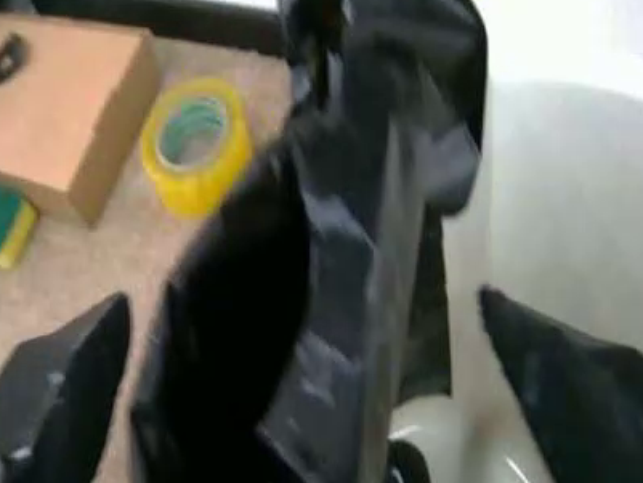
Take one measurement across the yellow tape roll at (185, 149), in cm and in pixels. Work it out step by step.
Physical size: about 11.9 cm
Edges: (144, 159), (249, 136)
Apparent size = sqrt((249 - 144)^2 + (159 - 136)^2) = 107 px
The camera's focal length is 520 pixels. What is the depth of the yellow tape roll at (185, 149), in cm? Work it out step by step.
Depth = focal length * physical size / apparent size = 520 * 11.9 / 107 = 57.8 cm
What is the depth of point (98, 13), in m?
0.73
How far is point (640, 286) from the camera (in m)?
0.24
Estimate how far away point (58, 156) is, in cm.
58.7
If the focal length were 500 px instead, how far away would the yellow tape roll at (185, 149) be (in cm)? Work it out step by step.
Depth = focal length * physical size / apparent size = 500 * 11.9 / 107 = 55.6 cm
